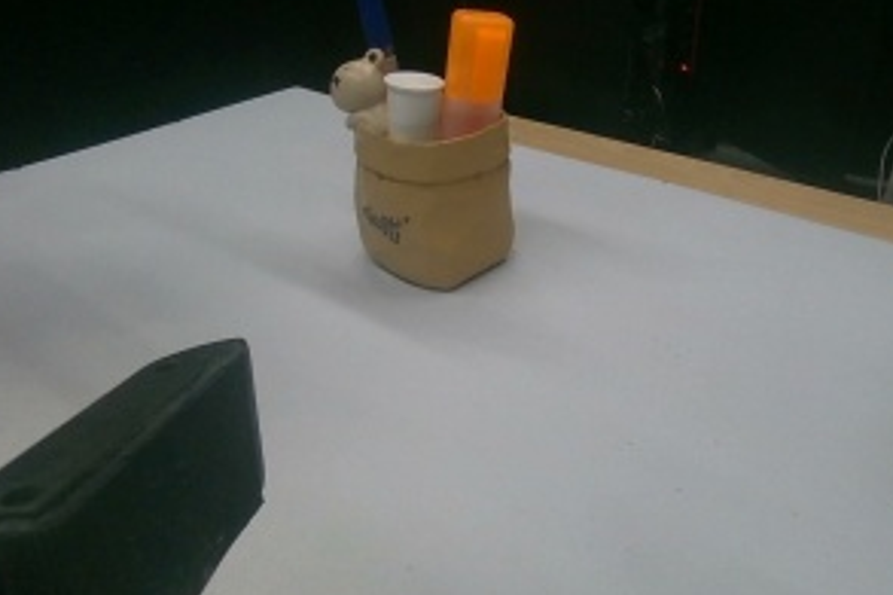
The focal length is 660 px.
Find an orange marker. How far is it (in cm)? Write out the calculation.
Location: (480, 28)
Endpoints: (469, 132), (484, 14)
Span in pixels = √((484 - 469)² + (132 - 14)²) = 119 px
True span ≈ 5.1 cm
Depth = focal length · true span / span in pixels = 660 · 5.1 / 119 = 28.3 cm
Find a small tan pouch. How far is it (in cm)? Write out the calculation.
Location: (434, 209)
Endpoints: (359, 211), (511, 202)
Span in pixels = √((511 - 359)² + (211 - 202)²) = 152 px
True span ≈ 7.6 cm
Depth = focal length · true span / span in pixels = 660 · 7.6 / 152 = 33.0 cm
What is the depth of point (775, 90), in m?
1.768
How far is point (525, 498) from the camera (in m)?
0.224
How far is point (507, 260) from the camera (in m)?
0.358
